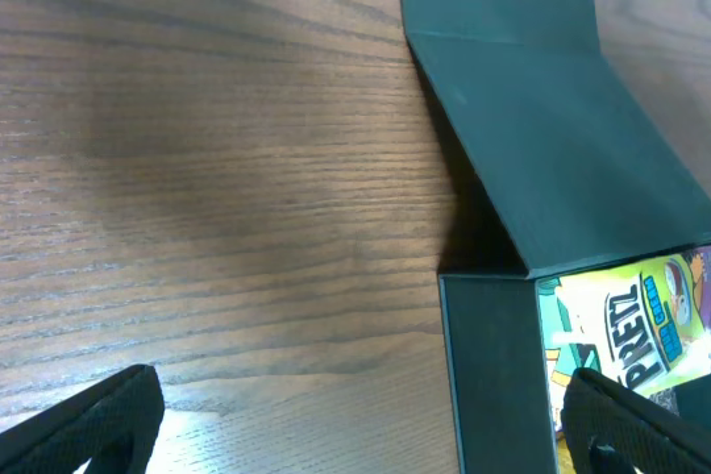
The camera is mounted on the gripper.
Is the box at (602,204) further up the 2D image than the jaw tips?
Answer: yes
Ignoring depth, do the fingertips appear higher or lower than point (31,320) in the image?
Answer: lower
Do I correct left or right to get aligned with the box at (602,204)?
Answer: right
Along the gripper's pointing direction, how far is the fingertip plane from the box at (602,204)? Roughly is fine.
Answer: roughly 0.17 m
